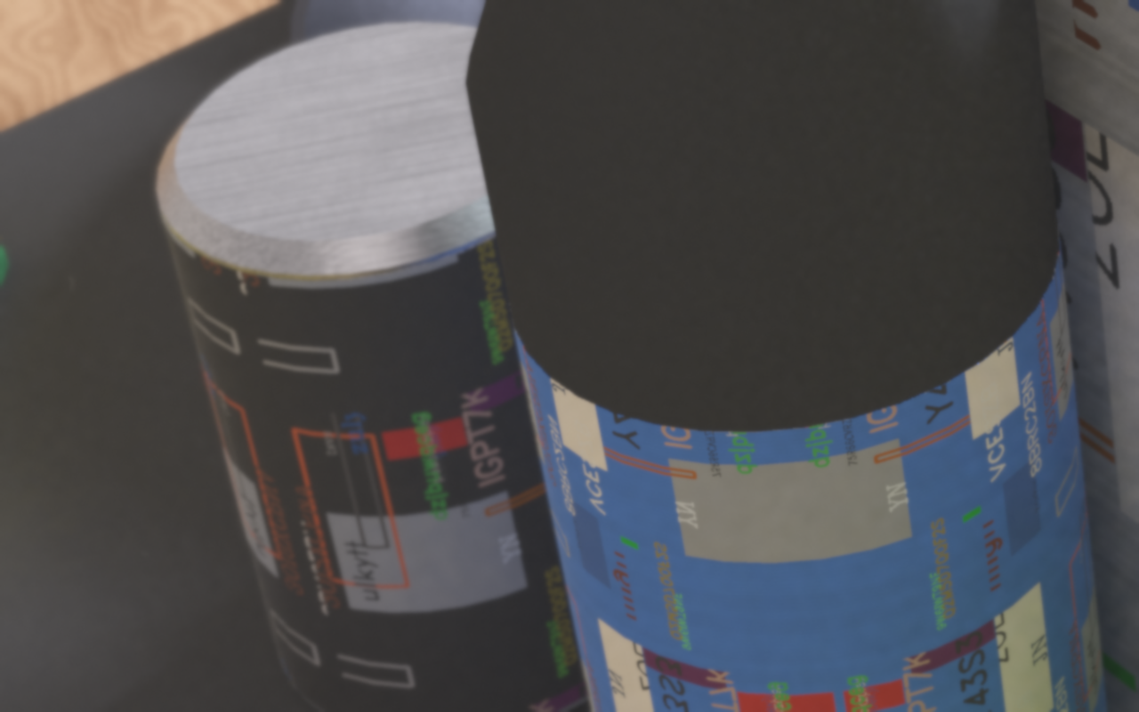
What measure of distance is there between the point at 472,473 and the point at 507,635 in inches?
1.41

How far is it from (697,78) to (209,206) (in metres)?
0.179

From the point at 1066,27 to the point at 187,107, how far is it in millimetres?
389

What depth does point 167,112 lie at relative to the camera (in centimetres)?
88.0

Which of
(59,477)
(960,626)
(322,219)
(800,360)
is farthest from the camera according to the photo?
(59,477)

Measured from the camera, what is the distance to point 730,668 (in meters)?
0.530

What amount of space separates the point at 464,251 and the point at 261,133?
0.050 metres

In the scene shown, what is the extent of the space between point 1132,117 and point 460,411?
162 mm

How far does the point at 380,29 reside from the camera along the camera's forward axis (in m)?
0.679

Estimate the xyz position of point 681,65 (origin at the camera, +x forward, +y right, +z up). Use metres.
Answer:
(0.479, 0.014, 0.036)

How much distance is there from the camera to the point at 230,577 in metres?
0.740

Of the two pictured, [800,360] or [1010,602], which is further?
[1010,602]

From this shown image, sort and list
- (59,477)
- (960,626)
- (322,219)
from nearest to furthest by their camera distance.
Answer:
1. (960,626)
2. (322,219)
3. (59,477)

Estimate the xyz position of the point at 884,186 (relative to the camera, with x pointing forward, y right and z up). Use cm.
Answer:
(48.5, 3.9, 2.1)

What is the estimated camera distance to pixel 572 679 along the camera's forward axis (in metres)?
0.685

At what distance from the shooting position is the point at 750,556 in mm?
517

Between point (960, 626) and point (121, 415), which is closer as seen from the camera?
point (960, 626)

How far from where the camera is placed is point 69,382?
80.1 cm

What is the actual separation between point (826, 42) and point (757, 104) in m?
0.011

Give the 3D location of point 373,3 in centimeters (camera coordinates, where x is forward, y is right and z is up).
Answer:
(84.1, -4.3, 7.7)

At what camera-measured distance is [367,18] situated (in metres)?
0.837

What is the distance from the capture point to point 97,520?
29.97 inches

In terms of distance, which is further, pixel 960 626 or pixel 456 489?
pixel 456 489
